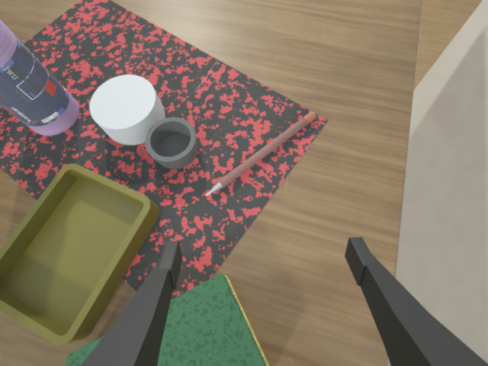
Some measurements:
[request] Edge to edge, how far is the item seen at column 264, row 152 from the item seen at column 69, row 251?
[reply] 3.8 cm
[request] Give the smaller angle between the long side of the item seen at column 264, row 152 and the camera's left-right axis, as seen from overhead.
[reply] 39 degrees
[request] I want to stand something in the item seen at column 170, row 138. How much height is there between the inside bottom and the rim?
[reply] 1.7 cm
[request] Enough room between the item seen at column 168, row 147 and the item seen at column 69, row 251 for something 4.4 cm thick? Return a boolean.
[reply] False
